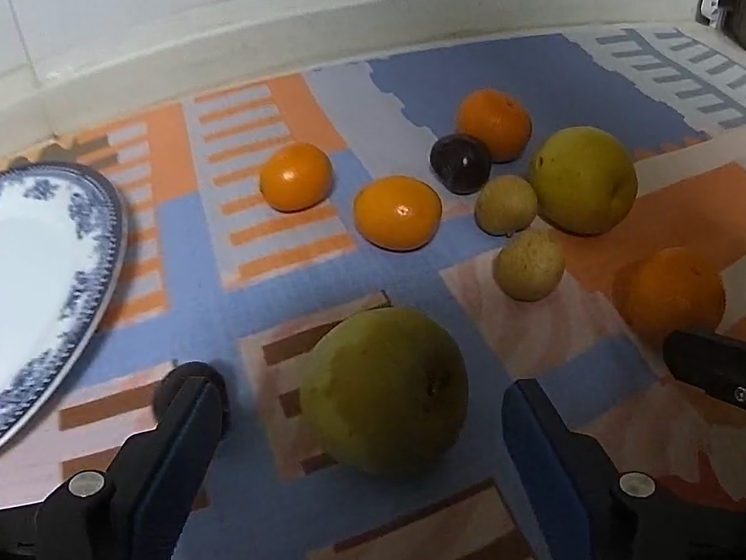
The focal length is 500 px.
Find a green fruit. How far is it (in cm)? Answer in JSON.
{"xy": [382, 395], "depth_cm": 12.1}
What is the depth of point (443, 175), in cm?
23.7
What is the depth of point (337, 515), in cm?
13.7
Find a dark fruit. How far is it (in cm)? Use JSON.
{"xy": [458, 160], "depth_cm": 22.9}
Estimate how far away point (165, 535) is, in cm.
7.6
